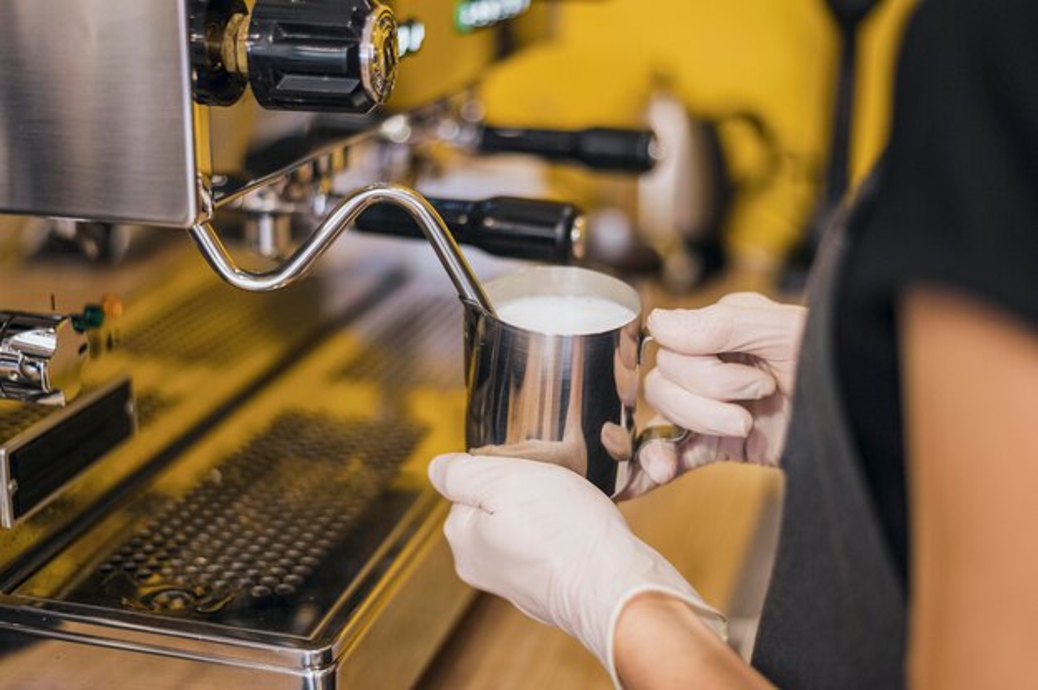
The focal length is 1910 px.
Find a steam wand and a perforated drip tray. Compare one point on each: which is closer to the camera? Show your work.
Steam wand: at (332, 234), depth ≈ 92.0 cm
Perforated drip tray: at (264, 529), depth ≈ 104.8 cm
Comparison: 92.0 < 104.8
Closer: steam wand
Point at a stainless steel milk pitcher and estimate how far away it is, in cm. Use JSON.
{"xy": [557, 382], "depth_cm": 92.3}
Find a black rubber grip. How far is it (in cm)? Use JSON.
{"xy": [494, 226], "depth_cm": 105.9}
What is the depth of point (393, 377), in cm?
125.5
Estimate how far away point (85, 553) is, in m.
1.01
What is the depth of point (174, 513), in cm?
105.9
